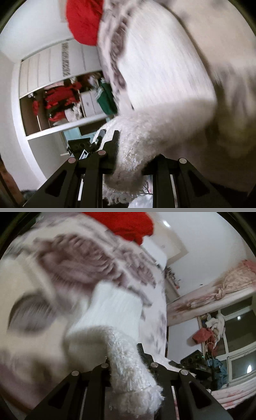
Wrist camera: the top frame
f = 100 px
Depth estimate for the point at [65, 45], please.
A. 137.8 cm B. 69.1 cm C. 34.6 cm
A

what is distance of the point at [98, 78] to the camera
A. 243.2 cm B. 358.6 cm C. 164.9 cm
C

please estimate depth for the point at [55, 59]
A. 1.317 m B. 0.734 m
A

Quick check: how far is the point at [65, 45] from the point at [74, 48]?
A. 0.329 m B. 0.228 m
B

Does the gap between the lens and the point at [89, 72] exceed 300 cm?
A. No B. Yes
A

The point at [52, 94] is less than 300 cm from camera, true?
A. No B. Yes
B

